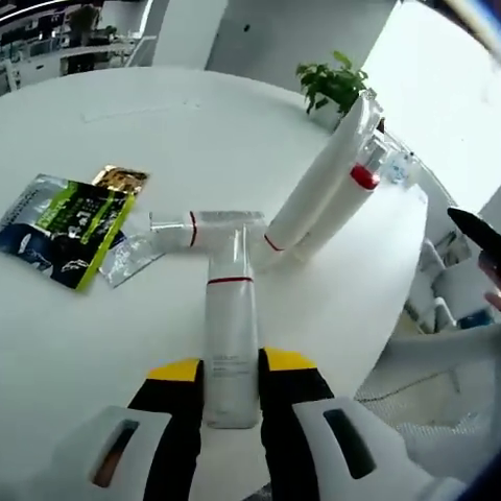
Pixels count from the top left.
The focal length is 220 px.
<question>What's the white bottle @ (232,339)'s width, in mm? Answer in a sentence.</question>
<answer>Edge to edge, the white bottle @ (232,339) spans 26 mm.</answer>
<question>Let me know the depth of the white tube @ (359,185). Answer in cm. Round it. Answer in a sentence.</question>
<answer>Seen from the camera, the white tube @ (359,185) lies at a depth of 16 cm.</answer>
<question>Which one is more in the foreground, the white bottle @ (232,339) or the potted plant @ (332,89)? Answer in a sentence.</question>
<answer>In this photo, of the white bottle @ (232,339) and the potted plant @ (332,89), the one closer to the camera is the white bottle.</answer>
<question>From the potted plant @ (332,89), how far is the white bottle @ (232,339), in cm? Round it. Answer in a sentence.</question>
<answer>In the real scene, the potted plant @ (332,89) and the white bottle @ (232,339) are separated by 91 cm, point to point.</answer>
